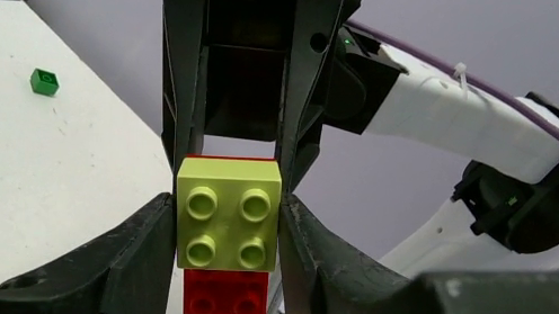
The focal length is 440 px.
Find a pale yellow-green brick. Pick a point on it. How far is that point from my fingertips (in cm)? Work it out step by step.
Where the fingertips would meet: pixel (225, 202), depth: about 14.9 cm
Pale yellow-green brick: pixel (228, 227), depth: about 13.7 cm
Forward = object depth - fingertip depth = 13.7 - 14.9 = -1.2 cm
Right of the fingertips: about 0.1 cm
Down from the fingertips: about 0.6 cm
Straight-line distance = sqrt(forward^2 + right^2 + down^2) = sqrt((-1.2)^2 + 0.1^2 + 0.6^2) = 1.3 cm
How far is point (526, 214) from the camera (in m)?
0.39
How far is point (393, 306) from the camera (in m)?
0.04
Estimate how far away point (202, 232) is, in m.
0.14
